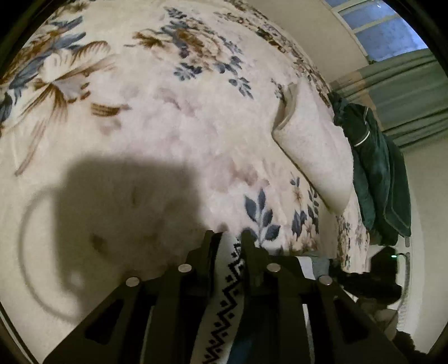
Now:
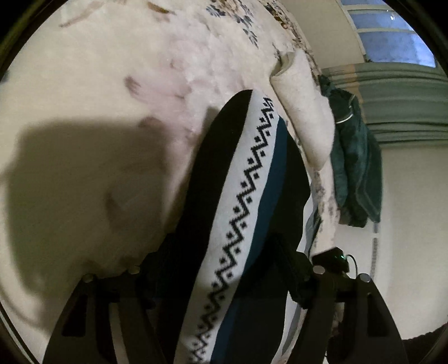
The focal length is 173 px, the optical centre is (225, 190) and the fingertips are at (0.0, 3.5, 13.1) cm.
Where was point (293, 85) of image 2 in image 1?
[299, 137]
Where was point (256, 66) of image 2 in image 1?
[252, 127]
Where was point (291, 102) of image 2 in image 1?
[300, 156]
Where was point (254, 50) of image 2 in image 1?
[247, 105]
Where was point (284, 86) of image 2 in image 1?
[289, 141]
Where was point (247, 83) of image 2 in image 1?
[240, 163]
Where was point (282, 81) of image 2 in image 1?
[287, 136]
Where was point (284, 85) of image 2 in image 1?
[290, 139]
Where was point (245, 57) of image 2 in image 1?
[236, 123]
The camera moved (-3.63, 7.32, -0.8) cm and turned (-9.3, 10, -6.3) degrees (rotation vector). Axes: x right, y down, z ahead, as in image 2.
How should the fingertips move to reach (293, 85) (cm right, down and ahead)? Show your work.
In image 1: (299, 137)
Lens distortion: too large to triangulate
Estimated depth: about 24.1 cm
Right of the camera: about 11.6 cm
Down from the camera: about -18.1 cm
From the fingertips = (right, down, depth) - fingertips = (11.6, -18.1, 24.1) - (0.0, 3.5, 13.1) = (11.6, -21.6, 11.0) cm
Between the fingers? no
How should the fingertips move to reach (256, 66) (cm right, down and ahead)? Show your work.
In image 1: (252, 127)
Lens distortion: too large to triangulate
Estimated depth: about 19.7 cm
Right of the camera: about 4.5 cm
Down from the camera: about -17.8 cm
From the fingertips = (right, down, depth) - fingertips = (4.5, -17.8, 19.7) - (0.0, 3.5, 13.1) = (4.5, -21.3, 6.6) cm
Between the fingers? no
